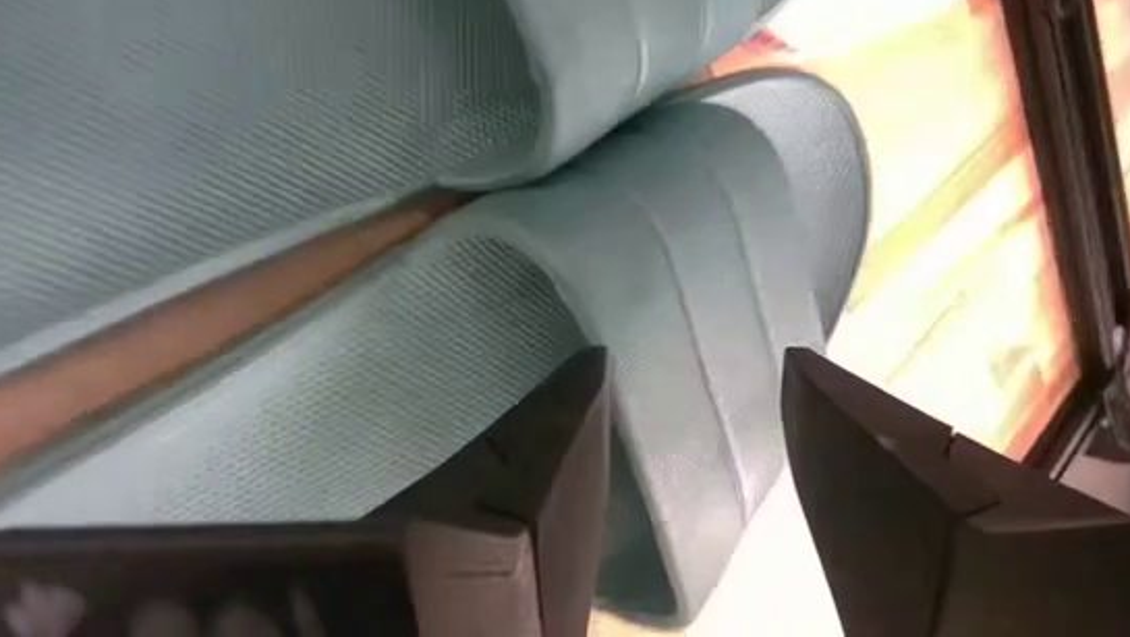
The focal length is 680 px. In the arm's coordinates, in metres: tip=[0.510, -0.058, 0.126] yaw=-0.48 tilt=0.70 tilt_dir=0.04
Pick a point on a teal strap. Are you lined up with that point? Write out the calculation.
Teal strap: pixel (693, 243)
Where the gripper would land, going straight down: (641, 357)
Gap right in the image ≈ 0.015 m
Gap up in the image ≈ 0.021 m
Image right, in the arm's axes = (cos(yaw), sin(yaw)) = (cos(-0.48), sin(-0.48)) = (0.887, -0.462)
Image up, in the arm's axes = (-sin(yaw), cos(yaw)) = (0.462, 0.887)
Move = gap right × image right + gap up × image up = 0.015 × (0.887, -0.462) + 0.021 × (0.462, 0.887) = (0.023, 0.012) m
New position = tip + move = (0.510, -0.058) + (0.023, 0.012) = (0.533, -0.046) m
Length of the move = √(0.023² + 0.012²) = 0.026 m
Lined up (within 0.02 m)? 0.026 ≥ 0.02, so no
